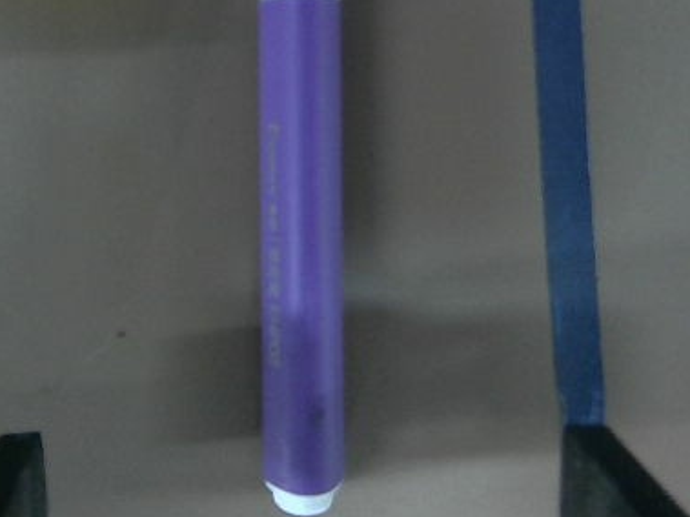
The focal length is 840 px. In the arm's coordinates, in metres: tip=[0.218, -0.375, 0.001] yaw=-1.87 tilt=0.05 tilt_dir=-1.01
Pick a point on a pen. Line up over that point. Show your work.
Pen: pixel (301, 233)
Going straight down, the gripper lands at: (297, 447)
Offset right in the image ≈ 0.000 m
Offset up in the image ≈ 0.041 m
Image right, in the arm's axes = (cos(yaw), sin(yaw)) = (cos(-1.87), sin(-1.87)) = (-0.295, -0.956)
Image up, in the arm's axes = (-sin(yaw), cos(yaw)) = (0.956, -0.295)
Move = offset right × image right + offset up × image up = 0.000 × (-0.295, -0.956) + 0.041 × (0.956, -0.295) = (0.039, -0.012) m
Goal = tip + move = (0.218, -0.375) + (0.039, -0.012) = (0.257, -0.387) m
Length of the move = √(0.039² + (-0.012)²) = 0.041 m
Lined up before moving (within 0.02 m)? 0.041 ≥ 0.02, so no
